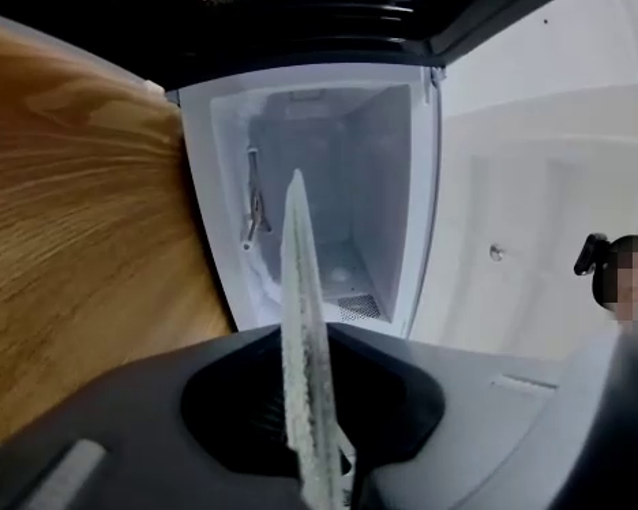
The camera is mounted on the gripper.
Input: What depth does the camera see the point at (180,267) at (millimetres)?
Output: 173
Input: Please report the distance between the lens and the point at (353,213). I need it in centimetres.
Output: 44.9
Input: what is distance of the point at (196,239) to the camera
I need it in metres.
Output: 0.202
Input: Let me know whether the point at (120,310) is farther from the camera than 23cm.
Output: no
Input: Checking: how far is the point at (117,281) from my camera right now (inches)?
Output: 4.0
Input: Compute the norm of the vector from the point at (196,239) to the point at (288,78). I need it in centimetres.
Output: 18.3
